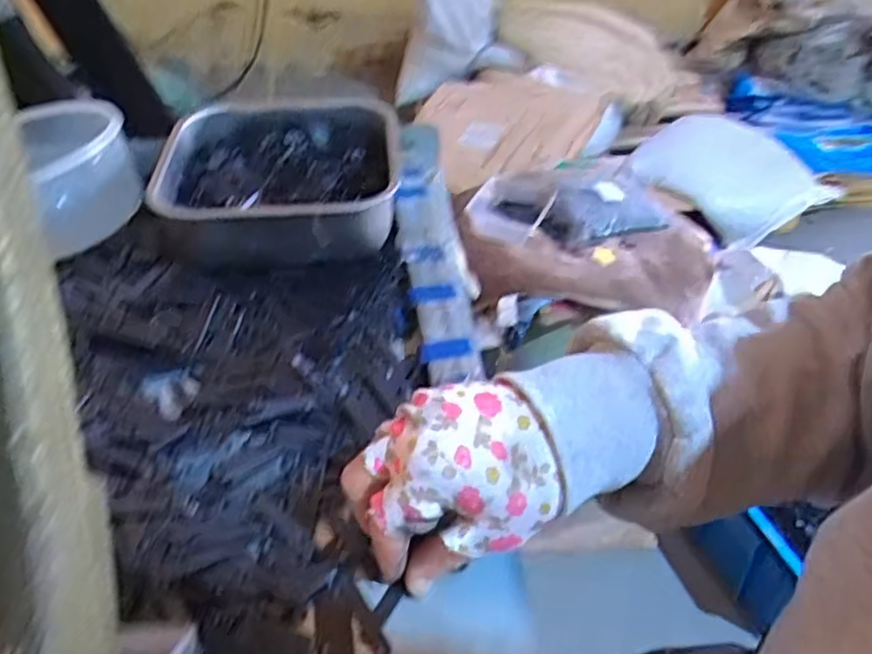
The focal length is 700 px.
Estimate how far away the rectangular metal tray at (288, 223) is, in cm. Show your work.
Edge pixels: (145, 188), (397, 180)
Real size ~ 20.0 cm
Size in the image = sqrt((397 - 145)**2 + (188 - 180)**2) = 252 px
Depth = focal length * real size / size in the image = 700 * 20.0 / 252 = 55.6 cm
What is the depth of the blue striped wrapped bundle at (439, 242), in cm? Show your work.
Edge pixels: (409, 123), (461, 382)
Real size ~ 19.9 cm
Size in the image = sqrt((461 - 409)**2 + (382 - 123)**2) = 264 px
Depth = focal length * real size / size in the image = 700 * 19.9 / 264 = 52.8 cm
